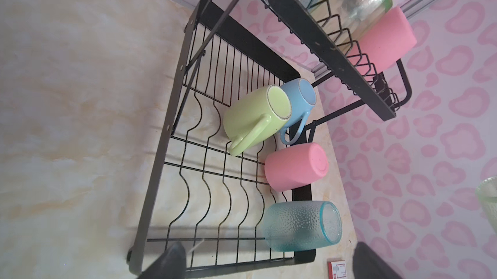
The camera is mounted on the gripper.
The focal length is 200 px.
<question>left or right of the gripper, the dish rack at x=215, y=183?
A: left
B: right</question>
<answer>A: left</answer>
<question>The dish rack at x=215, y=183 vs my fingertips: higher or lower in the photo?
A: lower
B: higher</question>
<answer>B: higher</answer>
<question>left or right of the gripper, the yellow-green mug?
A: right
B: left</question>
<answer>B: left</answer>
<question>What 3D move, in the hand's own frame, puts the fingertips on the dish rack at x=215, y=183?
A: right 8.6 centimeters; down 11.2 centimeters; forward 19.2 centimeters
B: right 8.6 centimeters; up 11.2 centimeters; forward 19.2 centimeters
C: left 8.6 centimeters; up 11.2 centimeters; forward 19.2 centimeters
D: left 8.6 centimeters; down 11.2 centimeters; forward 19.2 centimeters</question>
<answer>D: left 8.6 centimeters; down 11.2 centimeters; forward 19.2 centimeters</answer>
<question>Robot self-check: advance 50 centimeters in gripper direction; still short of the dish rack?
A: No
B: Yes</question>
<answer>A: No</answer>
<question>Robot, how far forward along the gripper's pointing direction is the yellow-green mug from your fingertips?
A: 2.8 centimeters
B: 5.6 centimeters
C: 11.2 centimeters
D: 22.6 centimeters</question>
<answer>D: 22.6 centimeters</answer>
